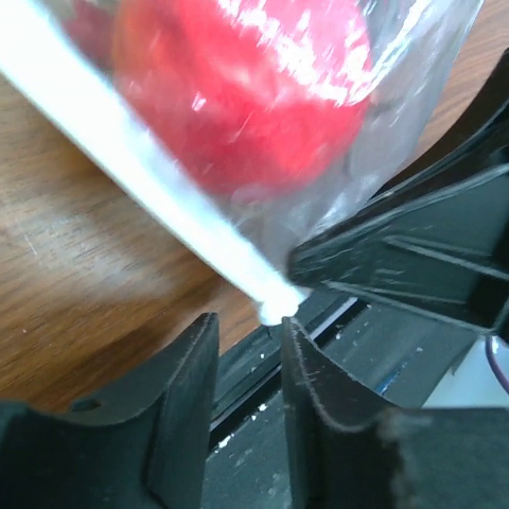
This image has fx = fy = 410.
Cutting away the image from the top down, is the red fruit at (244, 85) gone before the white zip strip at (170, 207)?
yes

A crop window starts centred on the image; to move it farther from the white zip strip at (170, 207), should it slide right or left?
right

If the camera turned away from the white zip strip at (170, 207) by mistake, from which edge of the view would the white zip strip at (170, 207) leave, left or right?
left

